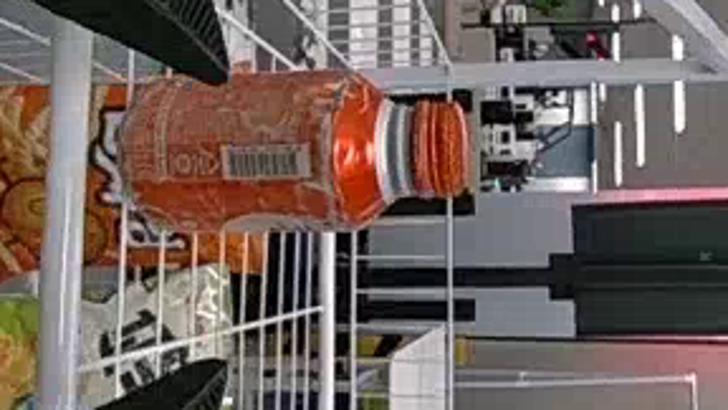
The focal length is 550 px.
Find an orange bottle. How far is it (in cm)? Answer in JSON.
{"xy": [281, 150], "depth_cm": 19.8}
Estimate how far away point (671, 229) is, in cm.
130.0
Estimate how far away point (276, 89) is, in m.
0.206
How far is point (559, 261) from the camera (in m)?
1.291
